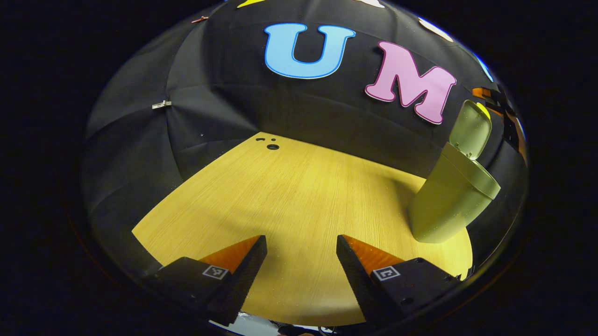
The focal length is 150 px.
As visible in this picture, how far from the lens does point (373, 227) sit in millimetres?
343

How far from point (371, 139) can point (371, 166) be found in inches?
5.73

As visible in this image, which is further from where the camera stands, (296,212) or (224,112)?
(224,112)

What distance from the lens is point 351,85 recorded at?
428 mm

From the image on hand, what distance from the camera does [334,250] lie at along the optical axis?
0.278 meters

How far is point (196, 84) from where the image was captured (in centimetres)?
46.2

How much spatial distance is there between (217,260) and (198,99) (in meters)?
0.757

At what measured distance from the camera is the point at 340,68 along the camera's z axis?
39.3 centimetres

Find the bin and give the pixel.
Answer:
(448, 205)

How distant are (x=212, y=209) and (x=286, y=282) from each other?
0.824 feet

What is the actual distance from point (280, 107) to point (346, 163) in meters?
0.392

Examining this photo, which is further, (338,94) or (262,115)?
(262,115)

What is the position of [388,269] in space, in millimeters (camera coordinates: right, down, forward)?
(57, 71, 63)

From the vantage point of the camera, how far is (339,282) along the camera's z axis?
21.0 cm

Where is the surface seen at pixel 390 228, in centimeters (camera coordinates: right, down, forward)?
(25.8, 18.1, 34.0)

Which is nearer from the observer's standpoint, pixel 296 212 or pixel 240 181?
pixel 296 212

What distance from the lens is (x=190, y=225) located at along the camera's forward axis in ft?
0.841

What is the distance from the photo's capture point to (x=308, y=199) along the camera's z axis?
41.0 centimetres
